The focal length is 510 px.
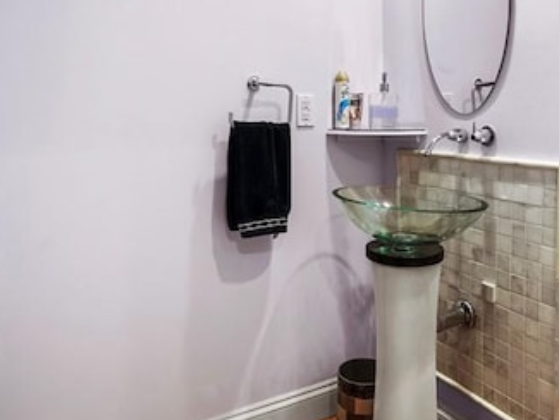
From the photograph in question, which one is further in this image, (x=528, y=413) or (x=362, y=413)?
(x=362, y=413)

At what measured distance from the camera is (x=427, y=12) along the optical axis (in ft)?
5.84

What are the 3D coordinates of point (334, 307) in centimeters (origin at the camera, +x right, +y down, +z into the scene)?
(23, 39, 209)

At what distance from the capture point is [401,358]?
150 cm

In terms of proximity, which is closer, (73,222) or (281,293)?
(73,222)

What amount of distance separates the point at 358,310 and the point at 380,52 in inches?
42.4

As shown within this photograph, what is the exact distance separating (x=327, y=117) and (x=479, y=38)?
633mm

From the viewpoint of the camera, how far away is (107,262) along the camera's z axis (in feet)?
5.48

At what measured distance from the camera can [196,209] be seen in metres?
1.77

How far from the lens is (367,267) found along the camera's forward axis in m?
2.15

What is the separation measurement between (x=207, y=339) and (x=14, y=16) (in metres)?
1.16

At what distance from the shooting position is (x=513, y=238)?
152 centimetres

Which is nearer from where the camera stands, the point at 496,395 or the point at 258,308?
the point at 496,395

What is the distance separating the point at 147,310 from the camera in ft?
5.74

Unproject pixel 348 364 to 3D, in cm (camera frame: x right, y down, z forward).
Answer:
(28, 60, 204)

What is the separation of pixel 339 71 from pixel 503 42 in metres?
0.65

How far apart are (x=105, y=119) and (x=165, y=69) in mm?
241

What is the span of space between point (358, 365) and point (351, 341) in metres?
0.13

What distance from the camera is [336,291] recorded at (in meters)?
2.08

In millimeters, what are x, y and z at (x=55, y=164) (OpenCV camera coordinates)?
(-633, -139, 1567)

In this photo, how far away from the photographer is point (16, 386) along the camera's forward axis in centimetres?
161
